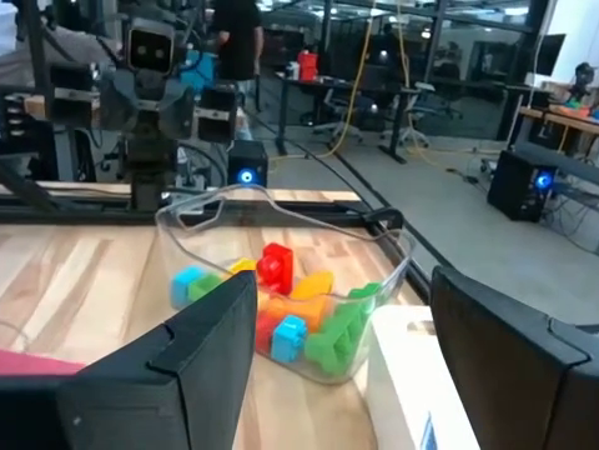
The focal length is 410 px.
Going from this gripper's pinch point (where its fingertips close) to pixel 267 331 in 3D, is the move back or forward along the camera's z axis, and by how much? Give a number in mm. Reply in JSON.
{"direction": "forward", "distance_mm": 293}

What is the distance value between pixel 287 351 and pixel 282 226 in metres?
0.319

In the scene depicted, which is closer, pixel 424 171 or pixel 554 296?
pixel 554 296

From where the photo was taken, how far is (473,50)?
4.610 m

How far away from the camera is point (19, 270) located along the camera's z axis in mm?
502

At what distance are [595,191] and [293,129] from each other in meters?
2.941

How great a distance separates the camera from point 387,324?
339mm

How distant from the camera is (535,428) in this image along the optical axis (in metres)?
0.064

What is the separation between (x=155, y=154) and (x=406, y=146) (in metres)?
4.721

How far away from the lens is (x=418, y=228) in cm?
285.7

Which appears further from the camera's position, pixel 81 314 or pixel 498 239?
pixel 498 239

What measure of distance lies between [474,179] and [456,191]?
51.0 centimetres

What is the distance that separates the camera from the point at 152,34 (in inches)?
16.36

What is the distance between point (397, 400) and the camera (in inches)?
11.01

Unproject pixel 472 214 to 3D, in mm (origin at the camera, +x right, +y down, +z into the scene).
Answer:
(1376, -85, 3189)

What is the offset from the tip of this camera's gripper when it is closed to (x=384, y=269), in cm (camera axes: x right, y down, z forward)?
(11.0, 4.6, 47.8)

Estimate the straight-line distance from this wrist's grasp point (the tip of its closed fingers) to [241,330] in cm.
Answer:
3.4

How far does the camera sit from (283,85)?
4211mm

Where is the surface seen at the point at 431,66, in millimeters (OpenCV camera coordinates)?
(1510, -1809, 4589)

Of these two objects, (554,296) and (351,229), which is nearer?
(351,229)

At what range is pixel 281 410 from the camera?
1.149 ft

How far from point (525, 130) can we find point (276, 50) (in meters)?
2.465

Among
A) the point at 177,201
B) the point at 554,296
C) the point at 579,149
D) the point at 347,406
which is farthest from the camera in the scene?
the point at 579,149

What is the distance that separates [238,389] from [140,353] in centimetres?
3.1

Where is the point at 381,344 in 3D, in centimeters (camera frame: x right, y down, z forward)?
(6.4, 9.3, 31.8)

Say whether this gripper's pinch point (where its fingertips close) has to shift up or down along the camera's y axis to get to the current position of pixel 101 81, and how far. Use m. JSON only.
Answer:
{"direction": "up", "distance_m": 0.154}

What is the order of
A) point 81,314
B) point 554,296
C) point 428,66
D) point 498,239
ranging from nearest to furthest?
point 81,314, point 554,296, point 498,239, point 428,66
